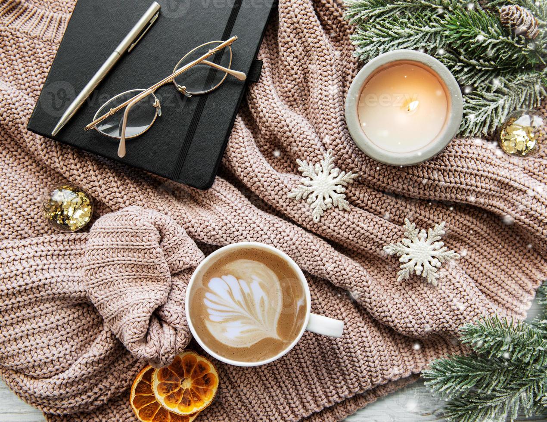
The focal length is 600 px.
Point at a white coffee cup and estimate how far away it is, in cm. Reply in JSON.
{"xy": [309, 317], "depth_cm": 45.1}
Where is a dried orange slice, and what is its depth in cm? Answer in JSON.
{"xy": [186, 383], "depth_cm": 49.1}
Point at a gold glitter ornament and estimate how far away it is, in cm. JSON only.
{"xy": [67, 208], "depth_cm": 49.1}
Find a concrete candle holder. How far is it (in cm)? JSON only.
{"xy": [403, 107], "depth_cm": 46.2}
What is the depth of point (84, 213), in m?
0.500
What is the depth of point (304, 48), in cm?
50.0
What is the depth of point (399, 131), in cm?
46.3
